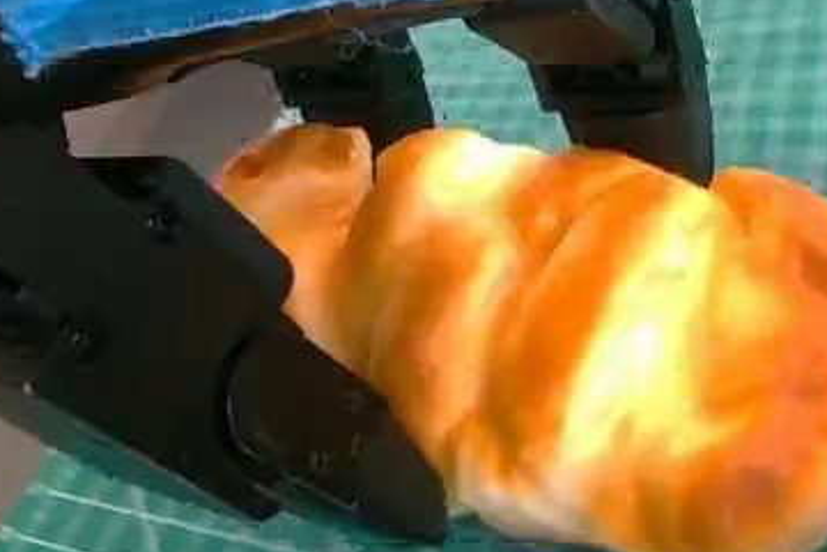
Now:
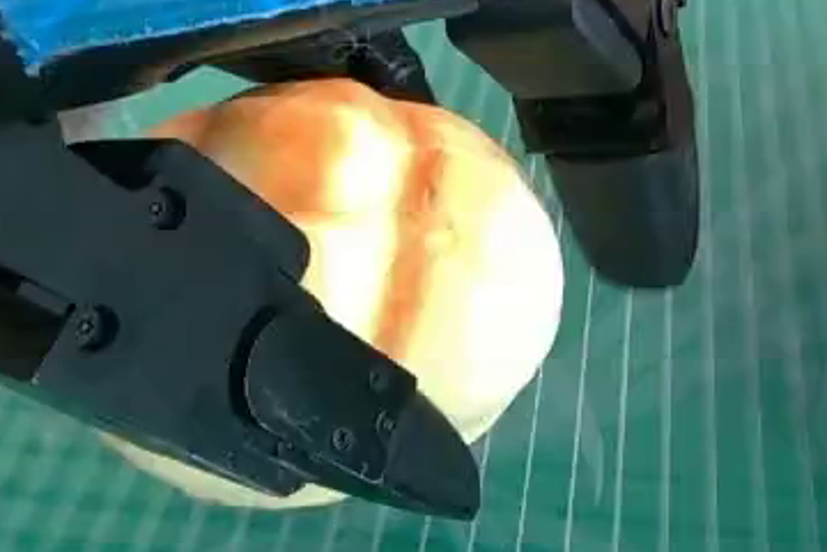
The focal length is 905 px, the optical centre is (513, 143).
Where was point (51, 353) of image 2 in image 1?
on the gripper
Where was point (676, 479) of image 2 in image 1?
out of view
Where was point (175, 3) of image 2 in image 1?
on the gripper
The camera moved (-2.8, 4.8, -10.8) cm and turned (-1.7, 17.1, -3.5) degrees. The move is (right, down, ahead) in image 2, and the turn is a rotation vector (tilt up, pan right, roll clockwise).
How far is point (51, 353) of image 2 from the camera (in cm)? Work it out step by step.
Match in image 1: it moves with the camera, so can't triangulate
Depth by eye ~ 7.3 cm
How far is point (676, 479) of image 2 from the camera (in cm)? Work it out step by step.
Match in image 1: out of view, so can't triangulate
Depth by eye ~ 19.2 cm
